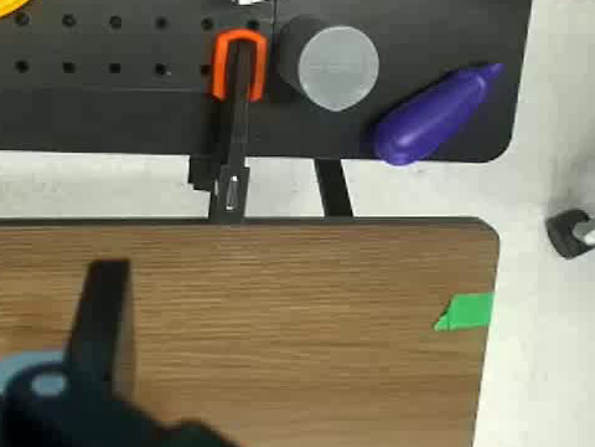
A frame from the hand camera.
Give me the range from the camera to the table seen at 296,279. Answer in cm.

58.6

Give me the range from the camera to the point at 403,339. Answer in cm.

61.4

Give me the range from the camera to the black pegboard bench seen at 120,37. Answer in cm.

48.5

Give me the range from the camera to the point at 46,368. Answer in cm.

11.6

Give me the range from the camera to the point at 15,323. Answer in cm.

56.4

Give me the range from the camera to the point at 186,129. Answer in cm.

51.7

